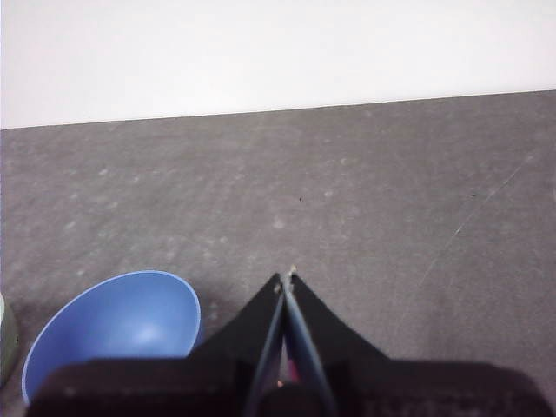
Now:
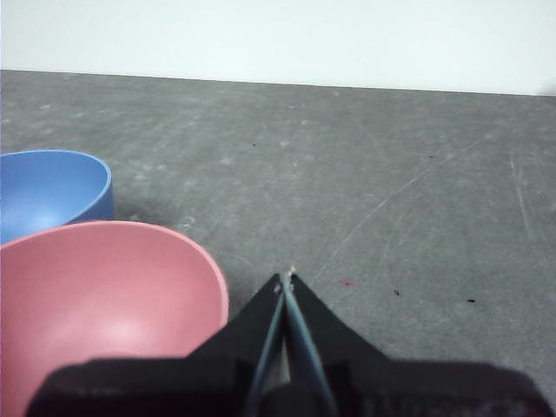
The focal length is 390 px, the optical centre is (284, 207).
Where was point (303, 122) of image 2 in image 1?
[342, 162]
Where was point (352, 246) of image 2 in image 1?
[410, 322]
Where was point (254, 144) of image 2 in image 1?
[300, 198]
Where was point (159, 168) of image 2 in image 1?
[221, 241]
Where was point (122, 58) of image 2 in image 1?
[159, 103]
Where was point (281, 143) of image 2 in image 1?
[326, 194]
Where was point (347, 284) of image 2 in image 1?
hidden
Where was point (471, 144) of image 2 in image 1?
[512, 172]
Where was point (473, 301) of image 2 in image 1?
hidden
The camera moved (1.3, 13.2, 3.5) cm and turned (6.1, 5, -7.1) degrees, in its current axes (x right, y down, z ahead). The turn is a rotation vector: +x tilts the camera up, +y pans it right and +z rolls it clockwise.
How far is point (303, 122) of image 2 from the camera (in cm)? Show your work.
In image 1: (342, 162)
Lens distortion: small
Without the rotation = (342, 162) rotated by (-6.1, -5, 7.1) degrees = (310, 209)
Parallax in y = 209 - 122 = 87 px
Pixels from centre = 209 - 207 = 2 px
Depth = (focal length * move down - pixels from centre * move ahead) / parallax = (390 * 13.2 - 2 * 3.5) / 87 = (5148 - 7) / 87 = 5141 / 87 = 59.1 cm
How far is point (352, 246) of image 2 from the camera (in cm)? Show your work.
In image 1: (410, 322)
Lens distortion: small
Without the rotation = (410, 322) rotated by (-6.1, -5, 7.1) degrees = (360, 379)
Parallax in y = 379 - 246 = 133 px
Pixels from centre = 379 - 207 = 172 px
Depth = (focal length * move down - pixels from centre * move ahead) / parallax = (390 * 13.2 - 172 * 3.5) / 133 = (5148 - 602) / 133 = 4546 / 133 = 34.2 cm
